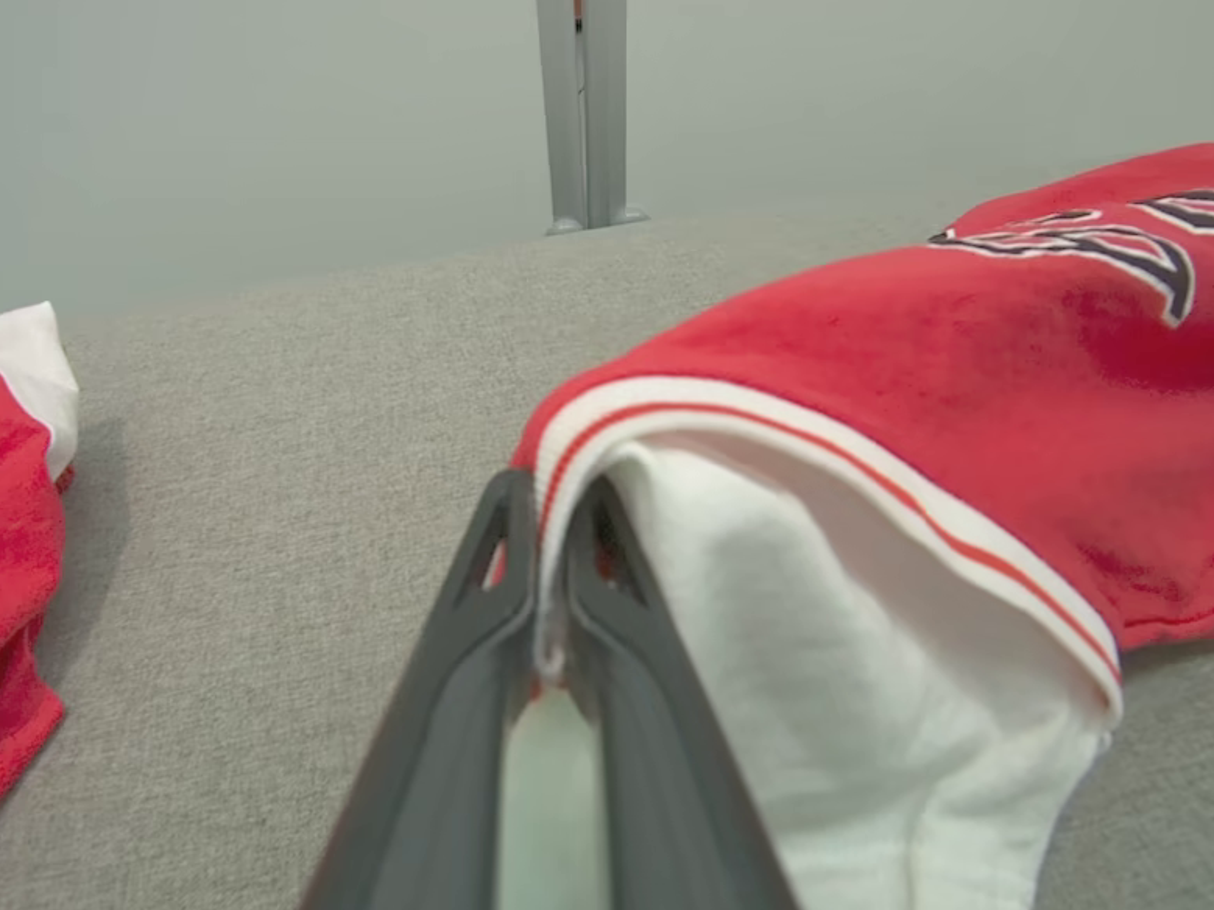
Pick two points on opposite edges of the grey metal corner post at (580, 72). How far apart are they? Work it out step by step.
Physical span ≈ 7.1 cm
Edge pixels: (543, 74), (624, 70)
Span in pixels = √((624 - 543)² + (74 - 70)²) = 81 px
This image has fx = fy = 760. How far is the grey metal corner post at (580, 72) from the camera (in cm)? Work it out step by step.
Depth = focal length · physical span / span in pixels = 760 · 7.1 / 81 = 66.6 cm
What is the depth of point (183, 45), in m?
0.573
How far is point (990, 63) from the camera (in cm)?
70.8
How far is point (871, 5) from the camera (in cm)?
65.7
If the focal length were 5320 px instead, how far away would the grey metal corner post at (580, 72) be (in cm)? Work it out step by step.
Depth = focal length · physical span / span in pixels = 5320 · 7.1 / 81 = 466.3 cm
